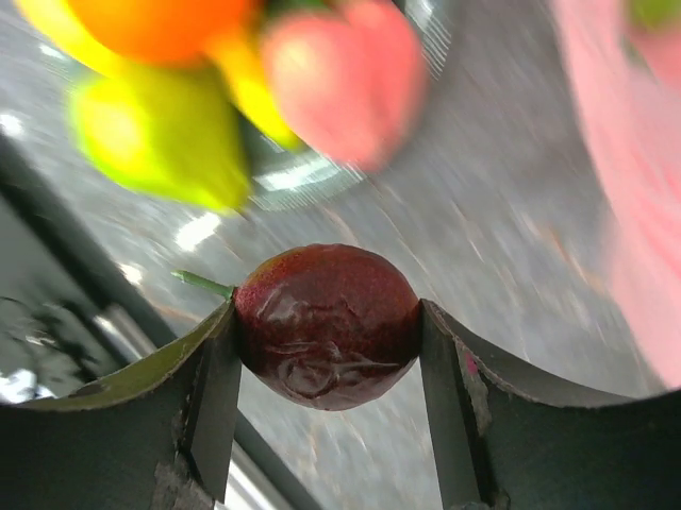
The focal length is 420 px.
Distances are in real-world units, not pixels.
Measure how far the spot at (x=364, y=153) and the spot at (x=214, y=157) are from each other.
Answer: Straight line: 3.0 inches.
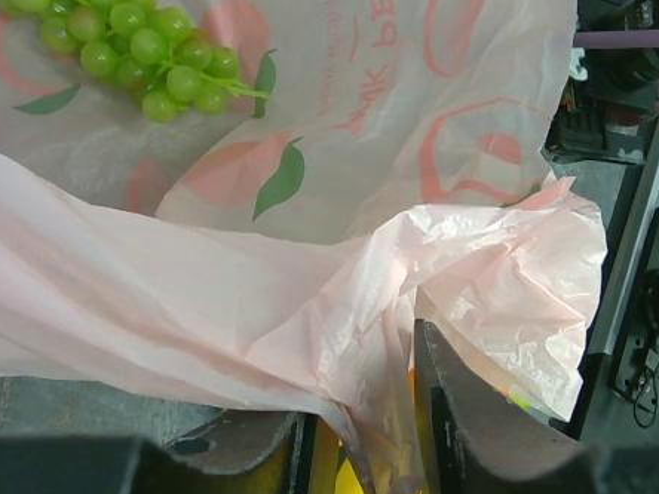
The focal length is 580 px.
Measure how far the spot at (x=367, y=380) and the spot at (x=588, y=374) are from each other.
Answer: Straight line: 17.5 inches.
